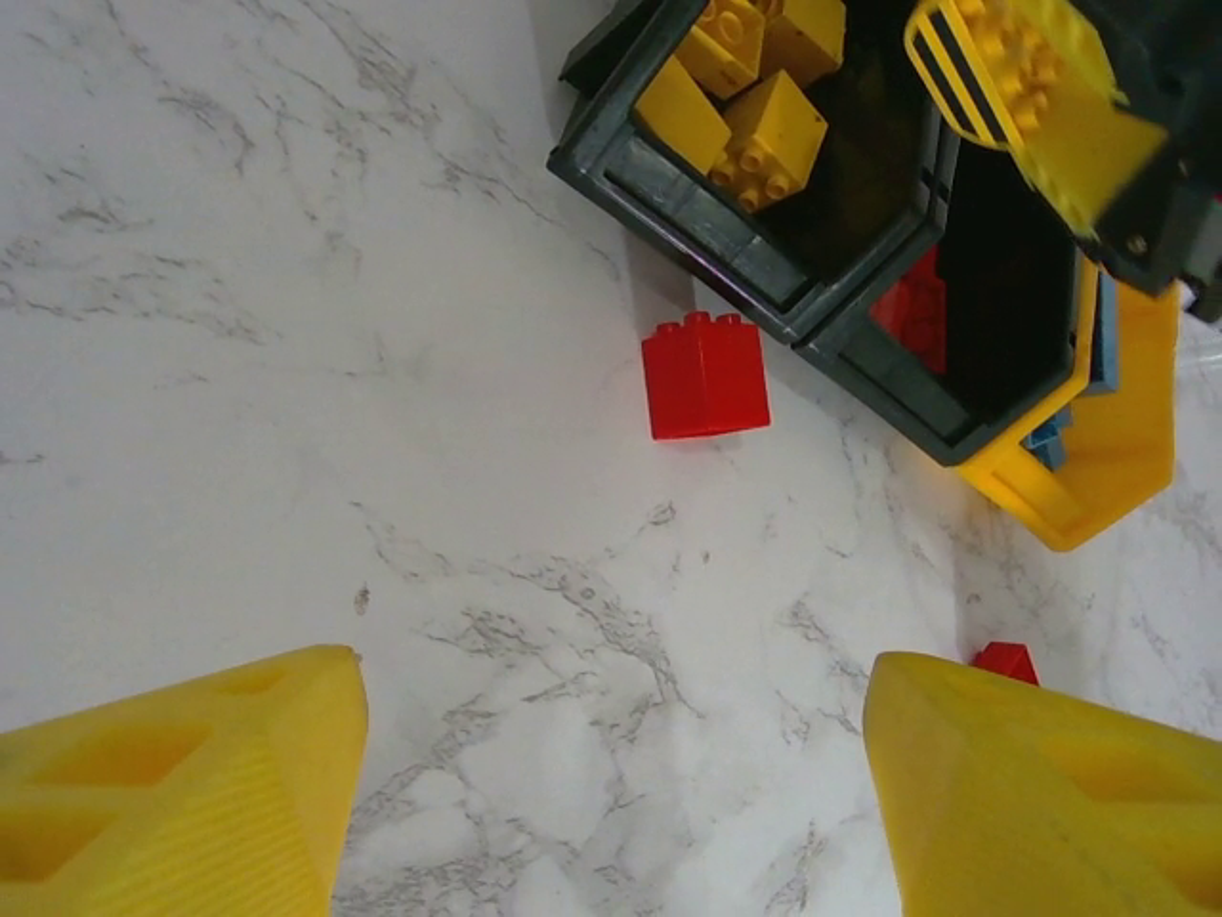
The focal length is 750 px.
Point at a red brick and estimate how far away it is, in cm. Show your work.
Position in the image: (705, 377)
Opposite edges: (696, 311), (712, 436)
Size in the image = √((712 - 696)² + (436 - 311)²) = 126 px
Physical size ≈ 4.5 cm
Distance from the camera = focal length · physical size / size in the image = 750 · 4.5 / 126 = 26.8 cm
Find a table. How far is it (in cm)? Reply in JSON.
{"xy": [289, 289], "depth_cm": 21.1}
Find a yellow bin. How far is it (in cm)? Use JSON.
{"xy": [1127, 421], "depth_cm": 41.5}
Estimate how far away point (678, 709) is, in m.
0.278
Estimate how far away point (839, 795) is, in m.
0.326
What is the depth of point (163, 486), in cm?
18.7
